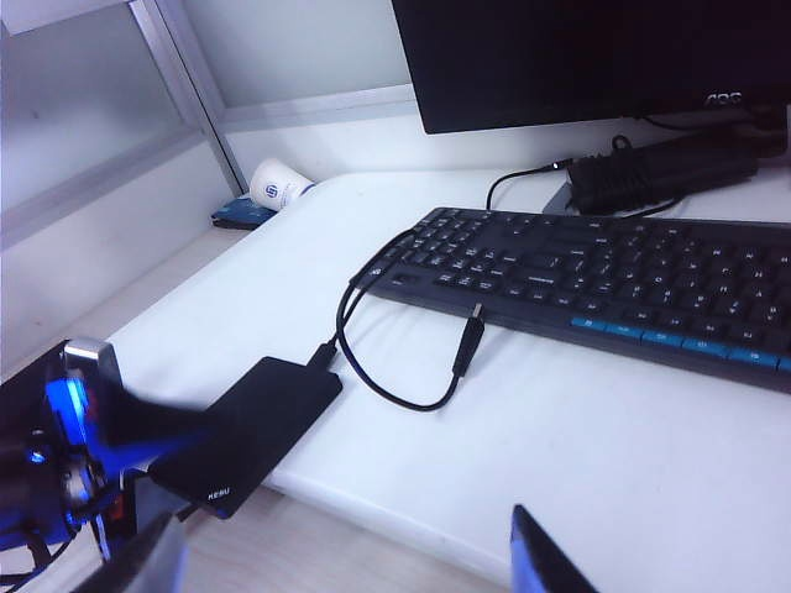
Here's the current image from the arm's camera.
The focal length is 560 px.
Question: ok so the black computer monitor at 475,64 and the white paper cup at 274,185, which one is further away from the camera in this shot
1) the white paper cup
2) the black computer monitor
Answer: 1

